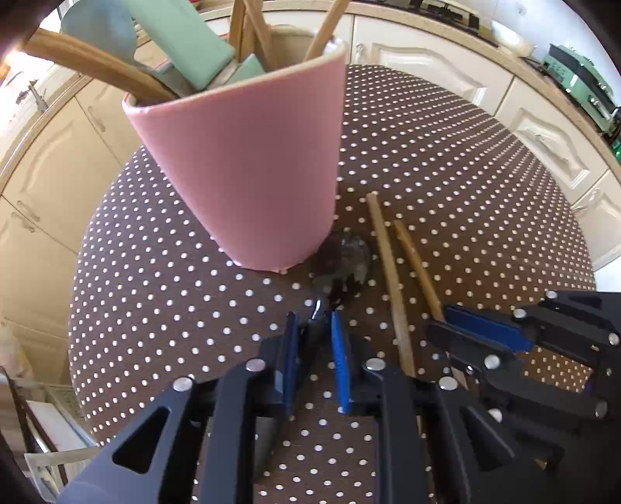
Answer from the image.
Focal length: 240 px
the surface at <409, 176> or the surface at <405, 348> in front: surface at <405, 348>
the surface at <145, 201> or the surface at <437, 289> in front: surface at <437, 289>
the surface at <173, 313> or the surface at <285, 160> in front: surface at <285, 160>
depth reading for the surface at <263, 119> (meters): 0.052
